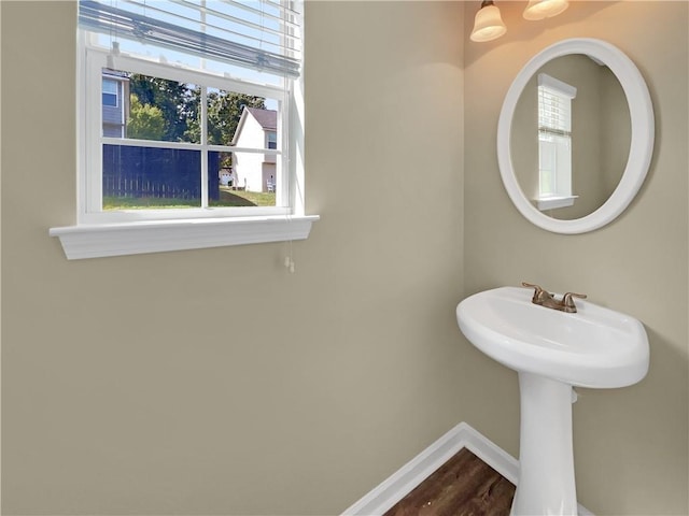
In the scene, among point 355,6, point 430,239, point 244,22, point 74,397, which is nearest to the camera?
point 74,397

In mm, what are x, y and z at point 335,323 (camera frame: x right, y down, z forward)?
(-33, 237, 1306)

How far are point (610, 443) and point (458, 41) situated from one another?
1823 millimetres

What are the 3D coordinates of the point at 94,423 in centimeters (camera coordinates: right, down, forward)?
(-61, 40, 88)

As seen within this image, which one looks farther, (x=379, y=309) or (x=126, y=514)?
(x=379, y=309)

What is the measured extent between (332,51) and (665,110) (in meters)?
1.11

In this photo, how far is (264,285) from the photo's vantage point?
112cm

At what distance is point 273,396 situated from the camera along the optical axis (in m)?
1.17

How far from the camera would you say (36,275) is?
78cm

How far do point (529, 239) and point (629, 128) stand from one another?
1.69 feet

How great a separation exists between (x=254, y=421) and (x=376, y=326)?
569mm

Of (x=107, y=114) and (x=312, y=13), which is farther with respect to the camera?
(x=312, y=13)

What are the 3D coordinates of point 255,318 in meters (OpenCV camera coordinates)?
(-0.27, 0.19, 1.11)

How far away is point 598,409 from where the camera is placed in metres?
1.39

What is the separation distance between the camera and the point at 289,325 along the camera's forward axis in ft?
3.88

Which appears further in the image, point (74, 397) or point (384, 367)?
point (384, 367)

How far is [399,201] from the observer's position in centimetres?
149

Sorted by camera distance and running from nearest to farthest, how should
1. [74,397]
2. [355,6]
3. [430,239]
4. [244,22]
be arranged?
1. [74,397]
2. [244,22]
3. [355,6]
4. [430,239]

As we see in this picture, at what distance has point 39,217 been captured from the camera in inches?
30.6

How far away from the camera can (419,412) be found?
1665 millimetres

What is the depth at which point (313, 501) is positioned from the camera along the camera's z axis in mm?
1310

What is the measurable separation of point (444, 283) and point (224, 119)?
1.18 m

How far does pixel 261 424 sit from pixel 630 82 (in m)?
1.67
